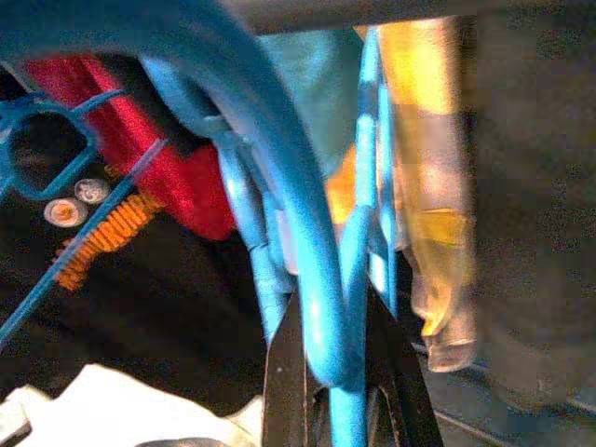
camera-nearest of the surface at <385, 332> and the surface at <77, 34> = The surface at <77, 34>
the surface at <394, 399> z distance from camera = 0.066 m
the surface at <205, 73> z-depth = 0.050 m
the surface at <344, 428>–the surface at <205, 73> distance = 0.059 m
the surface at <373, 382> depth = 0.067 m
